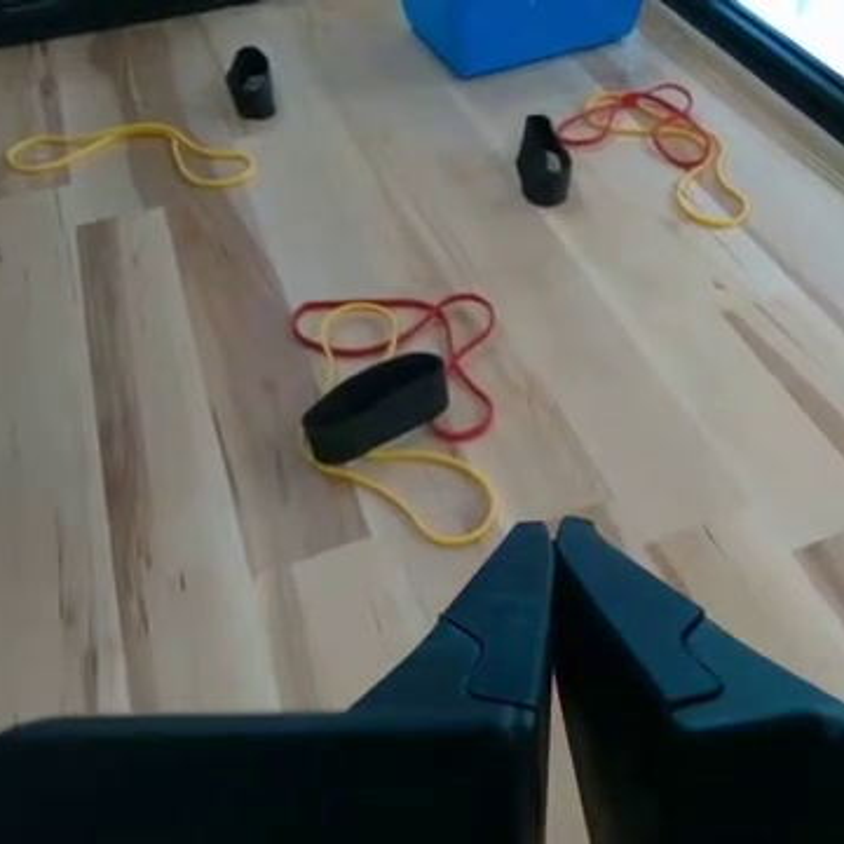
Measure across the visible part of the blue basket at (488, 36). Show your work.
True span ~ 12.8 cm
Opposite edges: (420, 38), (620, 38)
Span in the image = 620 - 420 = 200 px
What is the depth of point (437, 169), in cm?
41.2
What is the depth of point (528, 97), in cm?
45.7
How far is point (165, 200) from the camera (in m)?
0.396
